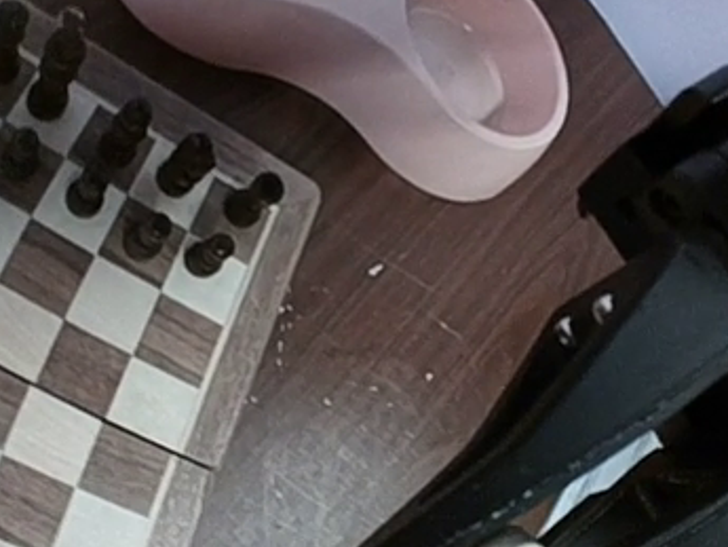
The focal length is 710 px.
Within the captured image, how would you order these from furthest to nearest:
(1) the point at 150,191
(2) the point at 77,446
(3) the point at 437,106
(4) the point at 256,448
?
(3) the point at 437,106 > (4) the point at 256,448 > (1) the point at 150,191 > (2) the point at 77,446

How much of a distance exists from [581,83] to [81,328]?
1.408 feet

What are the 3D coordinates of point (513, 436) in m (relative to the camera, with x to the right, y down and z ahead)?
(0.023, 0.026, 0.108)

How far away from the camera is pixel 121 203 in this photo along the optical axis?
0.283 meters

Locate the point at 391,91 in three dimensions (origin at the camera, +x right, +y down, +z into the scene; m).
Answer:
(0.014, -0.096, 0.367)

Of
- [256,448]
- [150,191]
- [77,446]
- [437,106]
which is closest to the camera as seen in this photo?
[77,446]

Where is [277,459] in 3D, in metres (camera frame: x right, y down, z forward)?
(-0.040, 0.086, 0.321)

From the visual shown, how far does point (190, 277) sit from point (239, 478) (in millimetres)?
93

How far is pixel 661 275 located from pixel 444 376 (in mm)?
288

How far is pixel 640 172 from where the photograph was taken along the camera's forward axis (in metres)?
0.126

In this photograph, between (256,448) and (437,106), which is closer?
(256,448)

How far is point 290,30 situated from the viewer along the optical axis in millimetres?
338

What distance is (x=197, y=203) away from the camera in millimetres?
303

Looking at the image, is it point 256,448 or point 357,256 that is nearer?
point 256,448

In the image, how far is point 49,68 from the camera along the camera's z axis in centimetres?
23.9

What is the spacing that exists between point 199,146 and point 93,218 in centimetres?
5.4

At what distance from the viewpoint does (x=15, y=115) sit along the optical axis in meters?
0.265

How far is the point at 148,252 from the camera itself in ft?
0.910

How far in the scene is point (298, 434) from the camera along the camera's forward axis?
33.1 centimetres

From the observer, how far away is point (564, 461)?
0.340 ft

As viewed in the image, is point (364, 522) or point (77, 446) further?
point (364, 522)

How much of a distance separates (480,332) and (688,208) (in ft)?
0.998

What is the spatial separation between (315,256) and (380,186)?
0.063 m
